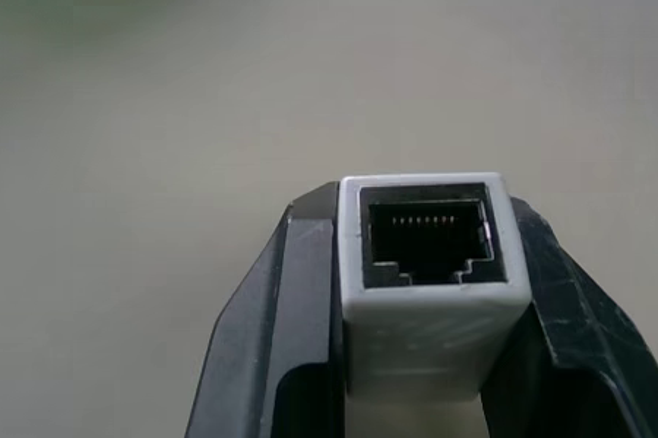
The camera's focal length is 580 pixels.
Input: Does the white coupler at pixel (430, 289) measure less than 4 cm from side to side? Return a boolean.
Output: True
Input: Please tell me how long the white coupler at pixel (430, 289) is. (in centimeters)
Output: About 3.1 cm
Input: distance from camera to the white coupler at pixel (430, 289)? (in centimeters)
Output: About 6.5 cm
